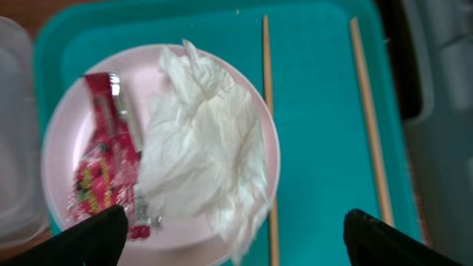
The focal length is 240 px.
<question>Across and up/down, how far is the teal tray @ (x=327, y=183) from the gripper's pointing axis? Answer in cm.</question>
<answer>right: 8.4 centimetres; down: 6.7 centimetres</answer>
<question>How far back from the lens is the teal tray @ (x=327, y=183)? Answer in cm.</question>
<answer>22.3 centimetres</answer>
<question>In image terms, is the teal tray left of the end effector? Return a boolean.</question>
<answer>false</answer>
